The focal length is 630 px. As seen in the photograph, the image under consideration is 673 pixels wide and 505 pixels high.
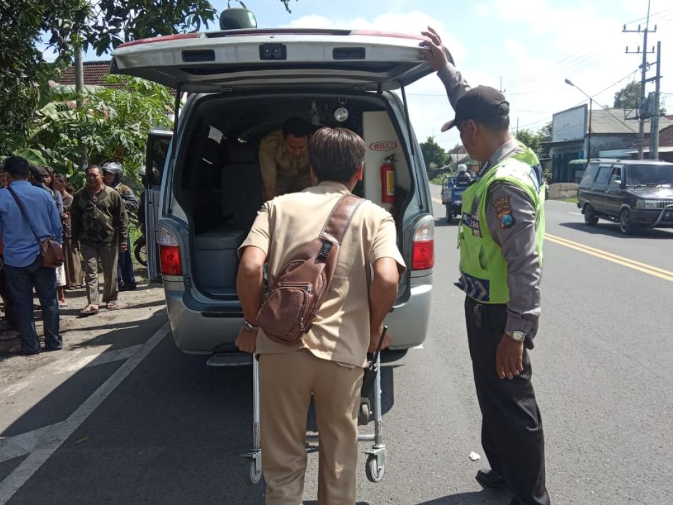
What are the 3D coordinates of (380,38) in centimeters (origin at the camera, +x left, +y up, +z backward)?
(-24, 116, -340)

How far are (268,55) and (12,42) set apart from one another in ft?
18.8

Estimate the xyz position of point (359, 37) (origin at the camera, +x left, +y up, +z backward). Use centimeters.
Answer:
(-13, 116, -341)

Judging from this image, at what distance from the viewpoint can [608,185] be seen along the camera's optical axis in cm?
1626

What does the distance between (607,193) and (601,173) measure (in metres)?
1.17

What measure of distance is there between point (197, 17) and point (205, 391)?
4502 mm

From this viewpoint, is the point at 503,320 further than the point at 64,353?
No

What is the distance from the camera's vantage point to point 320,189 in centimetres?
252

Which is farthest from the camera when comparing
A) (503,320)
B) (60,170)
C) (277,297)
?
(60,170)

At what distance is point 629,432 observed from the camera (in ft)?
12.8

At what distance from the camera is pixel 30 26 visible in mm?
7573

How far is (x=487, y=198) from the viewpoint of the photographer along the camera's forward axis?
2726 mm

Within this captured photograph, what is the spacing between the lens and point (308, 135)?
16.7 ft

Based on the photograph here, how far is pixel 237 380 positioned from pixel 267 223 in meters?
2.76

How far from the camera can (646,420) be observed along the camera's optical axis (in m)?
4.08

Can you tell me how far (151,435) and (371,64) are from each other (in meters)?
2.72

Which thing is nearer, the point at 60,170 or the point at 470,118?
the point at 470,118

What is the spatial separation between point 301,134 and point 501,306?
107 inches

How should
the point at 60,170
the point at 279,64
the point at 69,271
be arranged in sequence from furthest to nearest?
1. the point at 60,170
2. the point at 69,271
3. the point at 279,64

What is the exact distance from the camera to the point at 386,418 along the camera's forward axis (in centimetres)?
420

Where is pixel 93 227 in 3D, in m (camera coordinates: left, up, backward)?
(2.84, 0.29, -7.42)

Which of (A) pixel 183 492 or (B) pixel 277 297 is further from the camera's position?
(A) pixel 183 492

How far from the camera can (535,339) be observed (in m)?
6.00
